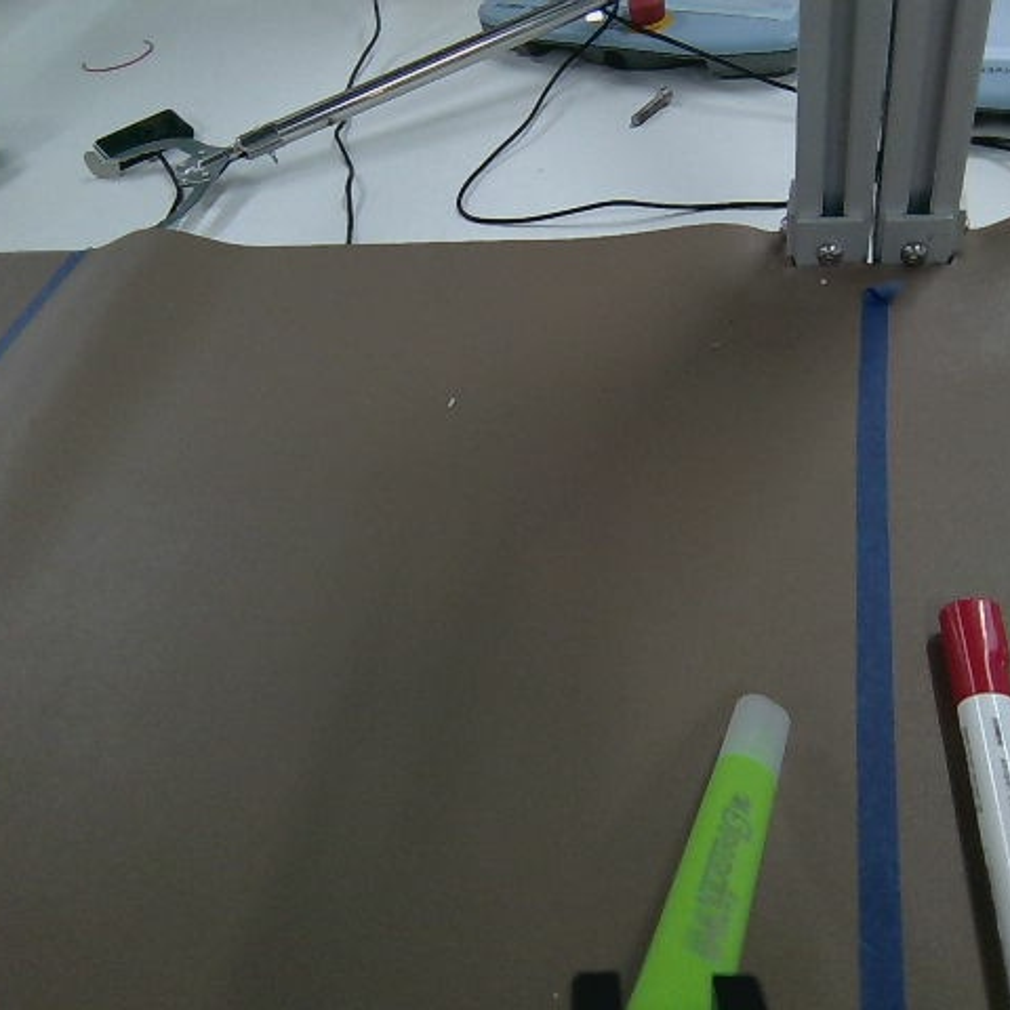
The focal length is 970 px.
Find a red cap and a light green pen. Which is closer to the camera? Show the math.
Red cap: pixel (975, 642), depth ≈ 27.1 cm
Light green pen: pixel (703, 920), depth ≈ 20.7 cm
Compare the depths: 20.7 < 27.1
Closer to the camera: light green pen
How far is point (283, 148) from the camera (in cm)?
78.4
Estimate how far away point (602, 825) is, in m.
0.264
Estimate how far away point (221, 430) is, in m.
0.399
